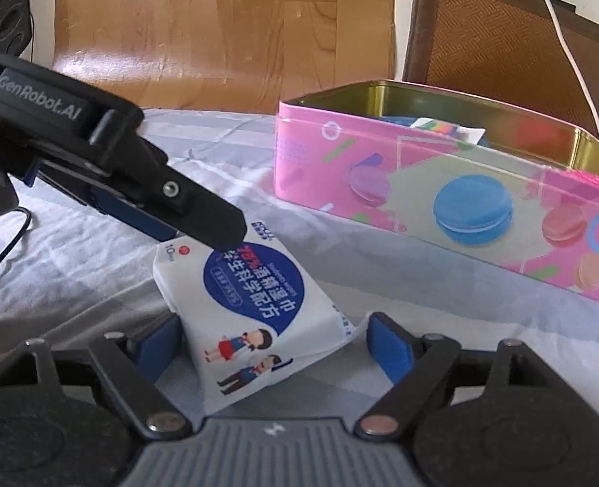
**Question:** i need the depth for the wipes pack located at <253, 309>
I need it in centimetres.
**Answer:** The depth is 13.3cm.

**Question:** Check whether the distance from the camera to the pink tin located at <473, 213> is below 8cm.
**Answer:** No.

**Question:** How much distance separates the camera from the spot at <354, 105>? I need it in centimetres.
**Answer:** Maybe 38.5cm.

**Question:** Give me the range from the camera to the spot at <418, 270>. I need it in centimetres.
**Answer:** Around 19.6cm.

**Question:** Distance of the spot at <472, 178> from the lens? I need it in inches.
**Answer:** It's 7.4in away.

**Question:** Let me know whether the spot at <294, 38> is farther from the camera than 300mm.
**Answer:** Yes.

